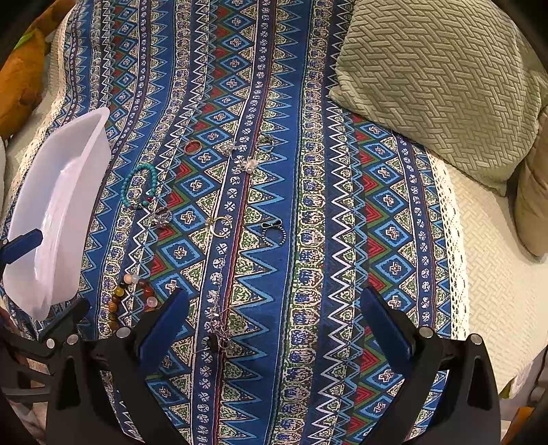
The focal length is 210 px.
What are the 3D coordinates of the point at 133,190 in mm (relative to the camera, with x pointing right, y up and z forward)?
(-171, 46, 217)

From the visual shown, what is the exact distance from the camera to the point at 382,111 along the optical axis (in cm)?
22.6

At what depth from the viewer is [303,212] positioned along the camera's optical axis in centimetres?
20.3

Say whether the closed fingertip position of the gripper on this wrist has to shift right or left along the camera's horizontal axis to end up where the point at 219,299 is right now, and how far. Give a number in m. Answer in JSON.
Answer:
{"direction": "left", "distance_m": 0.048}

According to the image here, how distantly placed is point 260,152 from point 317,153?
65 mm

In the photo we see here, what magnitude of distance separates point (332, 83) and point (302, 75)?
0.047 metres

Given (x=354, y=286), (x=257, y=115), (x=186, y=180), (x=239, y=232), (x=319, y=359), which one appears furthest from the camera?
(x=257, y=115)

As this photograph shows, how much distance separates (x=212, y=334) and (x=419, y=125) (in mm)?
338

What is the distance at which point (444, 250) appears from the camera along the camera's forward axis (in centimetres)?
18.3

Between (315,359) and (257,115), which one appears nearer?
(315,359)

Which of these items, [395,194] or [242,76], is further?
[242,76]

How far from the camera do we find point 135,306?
0.552 feet

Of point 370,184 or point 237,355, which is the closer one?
point 237,355

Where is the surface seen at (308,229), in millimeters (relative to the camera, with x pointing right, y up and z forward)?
(34, -1, 197)

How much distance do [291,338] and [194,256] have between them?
0.115 metres

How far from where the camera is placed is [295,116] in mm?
247

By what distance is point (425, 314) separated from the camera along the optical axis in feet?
0.526

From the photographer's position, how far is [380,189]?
0.210 metres

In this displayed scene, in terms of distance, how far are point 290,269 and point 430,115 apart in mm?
258

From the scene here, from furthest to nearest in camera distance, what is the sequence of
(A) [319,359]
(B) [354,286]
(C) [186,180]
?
(C) [186,180]
(B) [354,286]
(A) [319,359]

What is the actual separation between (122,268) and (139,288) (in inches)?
1.44

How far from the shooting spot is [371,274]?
179 millimetres

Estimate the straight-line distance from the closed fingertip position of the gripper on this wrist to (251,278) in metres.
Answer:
0.056

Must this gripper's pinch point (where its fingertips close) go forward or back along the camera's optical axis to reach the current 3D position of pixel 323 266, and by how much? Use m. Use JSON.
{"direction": "forward", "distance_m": 0.054}

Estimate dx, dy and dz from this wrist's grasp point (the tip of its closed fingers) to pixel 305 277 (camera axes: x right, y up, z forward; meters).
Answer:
(0.028, -0.007, 0.052)

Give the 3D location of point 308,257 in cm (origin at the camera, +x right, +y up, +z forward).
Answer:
(3.2, -2.6, 18.7)

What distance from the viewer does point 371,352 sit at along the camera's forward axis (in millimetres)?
152
